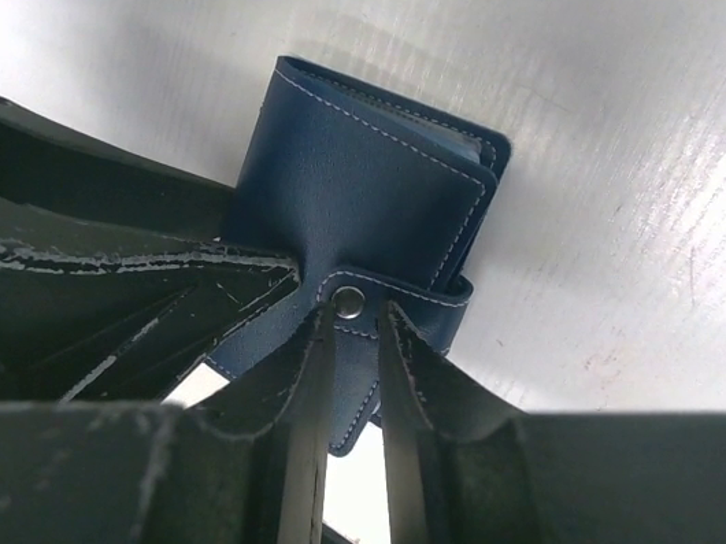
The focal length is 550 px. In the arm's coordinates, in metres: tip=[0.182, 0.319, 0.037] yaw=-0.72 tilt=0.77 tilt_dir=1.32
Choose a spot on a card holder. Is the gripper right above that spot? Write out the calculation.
Card holder: at (369, 184)
Spot straight below the gripper: (374, 298)
Error right in the picture ≈ -0.002 m
Error up in the picture ≈ 0.034 m
Picture right, in the arm's axes = (cos(yaw), sin(yaw)) = (cos(-0.72), sin(-0.72)) = (0.752, -0.659)
Picture up, in the arm's axes = (-sin(yaw), cos(yaw)) = (0.659, 0.752)
Move = error right × picture right + error up × picture up = -0.002 × (0.752, -0.659) + 0.034 × (0.659, 0.752) = (0.021, 0.027) m
Target = tip + move = (0.182, 0.319) + (0.021, 0.027) = (0.203, 0.346) m
Length of the move = √(0.021² + 0.027²) = 0.034 m
Lined up (within 0.02 m)? 0.034 ≥ 0.02, so no
